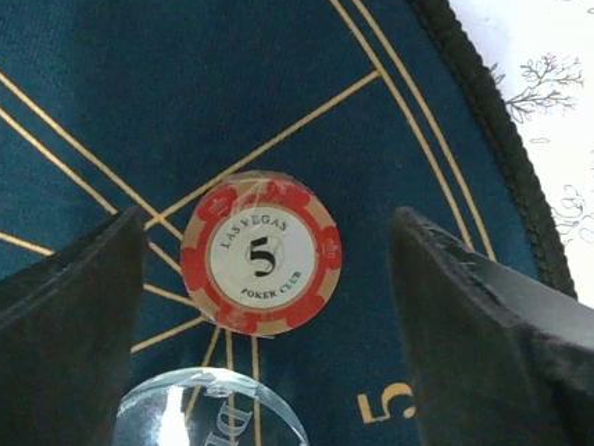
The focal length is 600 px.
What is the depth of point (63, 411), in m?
0.092
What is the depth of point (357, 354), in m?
0.167
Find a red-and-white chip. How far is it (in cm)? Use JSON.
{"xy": [260, 248], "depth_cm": 14.8}
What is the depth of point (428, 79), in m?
0.159
